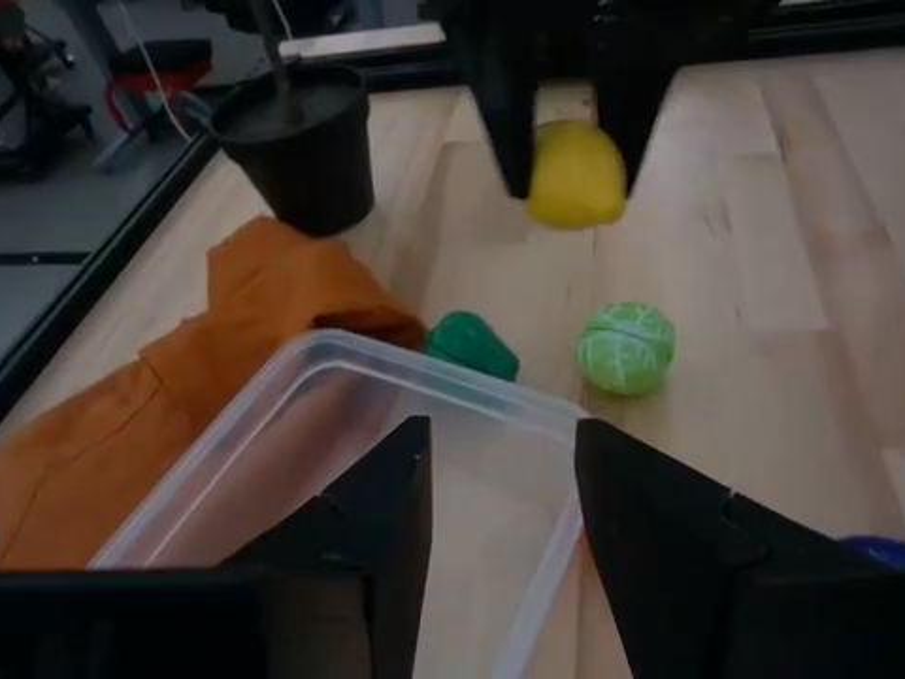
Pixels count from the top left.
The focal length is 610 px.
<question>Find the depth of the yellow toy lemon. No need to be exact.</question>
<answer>Close to 0.23m.</answer>
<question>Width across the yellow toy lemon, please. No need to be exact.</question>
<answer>Probably around 0.03m.</answer>
